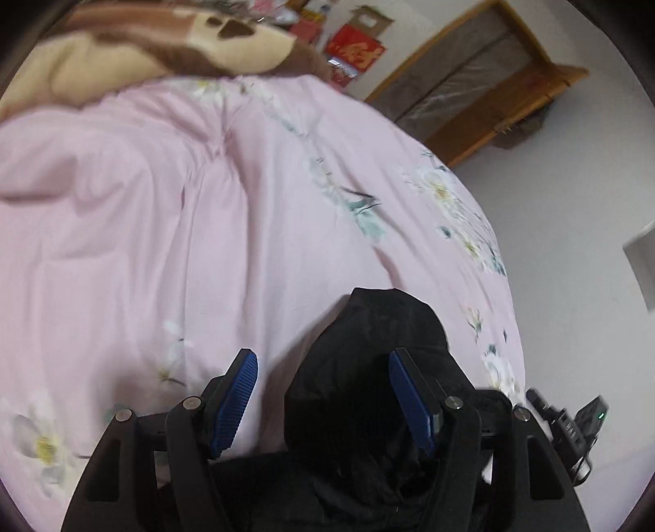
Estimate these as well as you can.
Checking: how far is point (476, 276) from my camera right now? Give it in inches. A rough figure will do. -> The picture puts point (476, 276) at a depth of 21 inches.
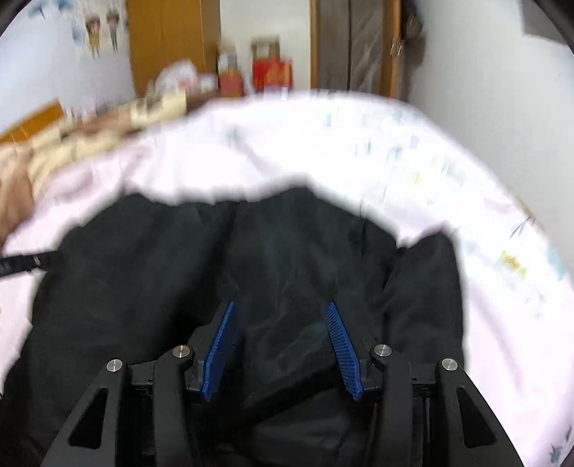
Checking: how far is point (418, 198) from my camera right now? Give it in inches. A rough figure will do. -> The picture puts point (418, 198) at a depth of 11 inches.
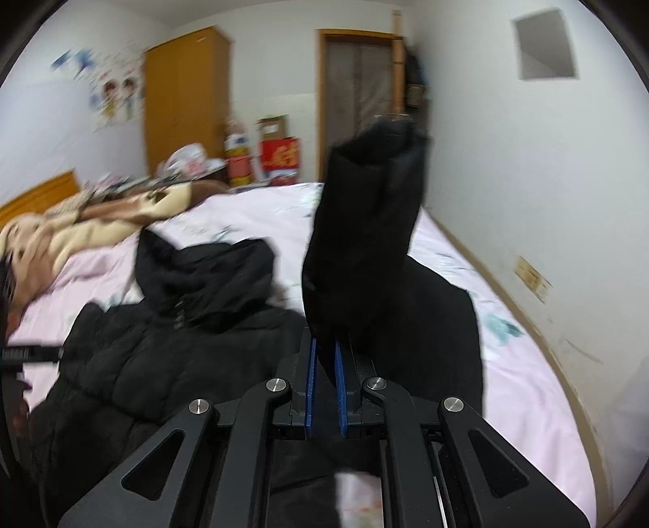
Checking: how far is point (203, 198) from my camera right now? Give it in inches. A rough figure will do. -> The picture puts point (203, 198) at a depth of 38 inches.
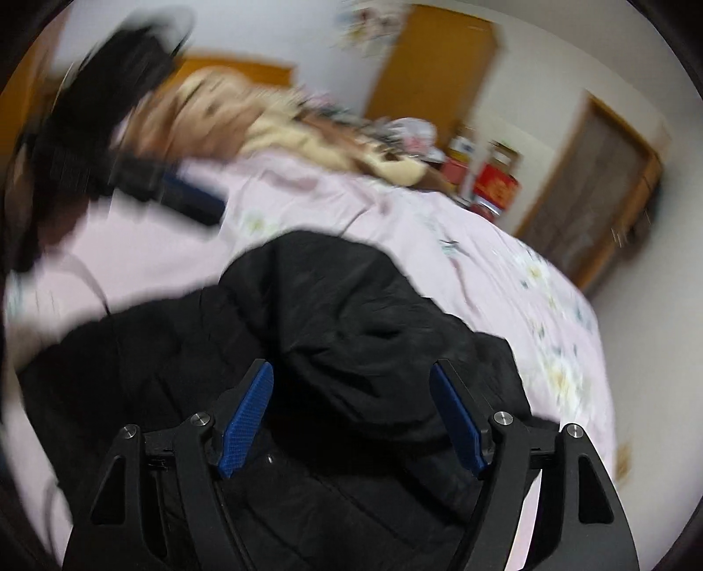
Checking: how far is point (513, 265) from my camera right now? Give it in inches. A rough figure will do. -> The picture puts point (513, 265) at a depth of 31 inches.
